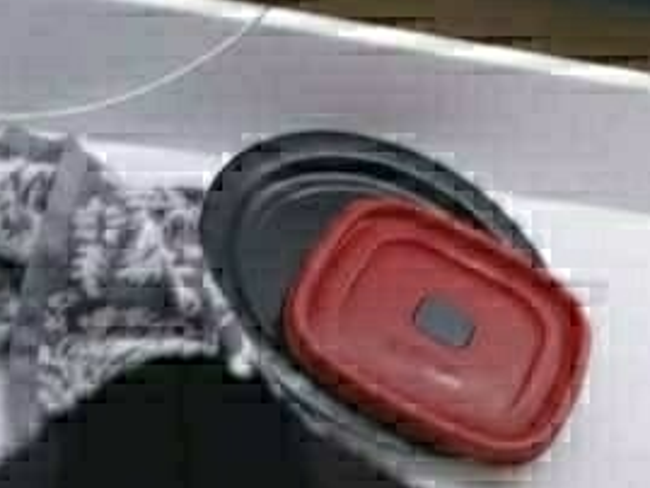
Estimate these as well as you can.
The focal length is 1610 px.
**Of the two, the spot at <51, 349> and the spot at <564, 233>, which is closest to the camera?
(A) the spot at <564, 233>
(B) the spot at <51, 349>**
(B)

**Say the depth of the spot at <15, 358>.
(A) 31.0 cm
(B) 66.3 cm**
(B)

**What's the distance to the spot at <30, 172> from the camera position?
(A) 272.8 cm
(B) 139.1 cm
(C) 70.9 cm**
(C)

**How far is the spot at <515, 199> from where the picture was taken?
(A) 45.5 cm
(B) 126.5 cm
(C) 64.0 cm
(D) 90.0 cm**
(D)

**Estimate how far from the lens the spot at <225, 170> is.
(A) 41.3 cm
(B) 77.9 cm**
(B)

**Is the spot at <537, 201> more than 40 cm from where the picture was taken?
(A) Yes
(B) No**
(A)

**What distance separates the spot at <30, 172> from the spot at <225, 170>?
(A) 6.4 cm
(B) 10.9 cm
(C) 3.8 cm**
(B)

